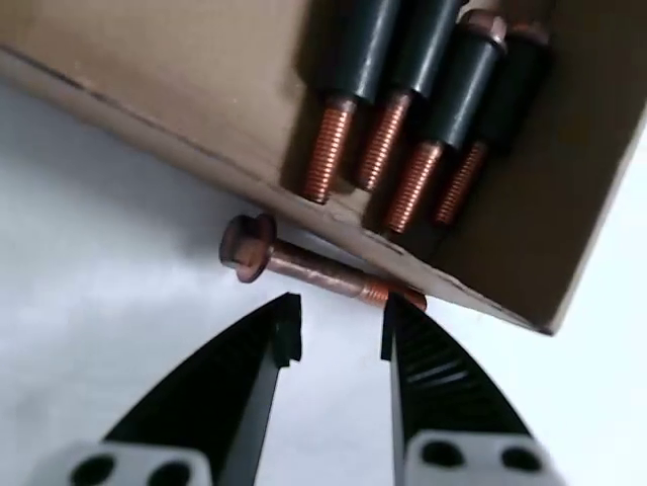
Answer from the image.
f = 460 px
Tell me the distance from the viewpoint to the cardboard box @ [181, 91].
About 5.4in.
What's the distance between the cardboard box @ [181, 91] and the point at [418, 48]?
About 3.0in.
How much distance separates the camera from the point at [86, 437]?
About 5.0in.
